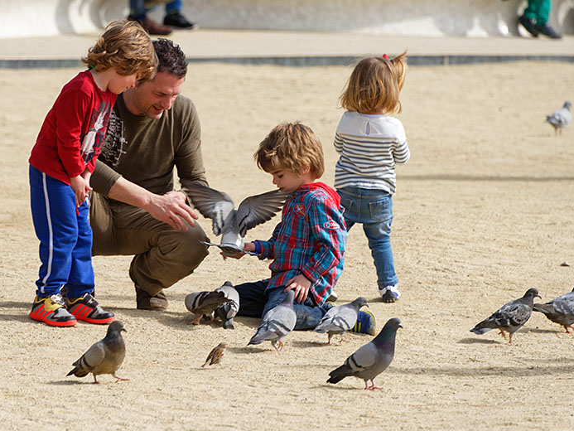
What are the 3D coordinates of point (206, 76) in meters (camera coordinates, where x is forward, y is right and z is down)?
(31.18, -1.34, -2.31)

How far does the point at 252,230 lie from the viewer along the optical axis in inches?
657

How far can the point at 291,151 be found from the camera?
34.4ft

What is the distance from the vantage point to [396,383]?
9232 mm

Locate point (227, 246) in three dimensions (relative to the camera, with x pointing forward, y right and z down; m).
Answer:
(10.27, -0.33, 0.17)

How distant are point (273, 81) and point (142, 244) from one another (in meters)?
20.8

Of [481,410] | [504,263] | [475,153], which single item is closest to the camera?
[481,410]

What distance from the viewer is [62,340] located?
1004cm

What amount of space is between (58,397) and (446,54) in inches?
1131

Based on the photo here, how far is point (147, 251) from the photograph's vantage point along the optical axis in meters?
11.5

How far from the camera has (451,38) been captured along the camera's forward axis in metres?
44.2

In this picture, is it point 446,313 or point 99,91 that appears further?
point 446,313

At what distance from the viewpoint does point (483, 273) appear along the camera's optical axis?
1419 cm

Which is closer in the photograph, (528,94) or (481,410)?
(481,410)

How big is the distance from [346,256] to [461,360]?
199 inches

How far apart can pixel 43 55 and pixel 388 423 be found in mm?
23509

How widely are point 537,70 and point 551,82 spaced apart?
909mm

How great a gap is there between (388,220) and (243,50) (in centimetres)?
2296

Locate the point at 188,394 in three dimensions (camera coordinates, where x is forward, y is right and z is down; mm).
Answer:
(8533, -450, 814)

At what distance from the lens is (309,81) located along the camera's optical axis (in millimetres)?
32530

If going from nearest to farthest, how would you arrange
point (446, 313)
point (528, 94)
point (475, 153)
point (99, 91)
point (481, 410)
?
point (481, 410) → point (99, 91) → point (446, 313) → point (475, 153) → point (528, 94)

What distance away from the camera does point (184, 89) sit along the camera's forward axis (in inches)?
1180

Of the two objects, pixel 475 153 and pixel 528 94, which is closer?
pixel 475 153
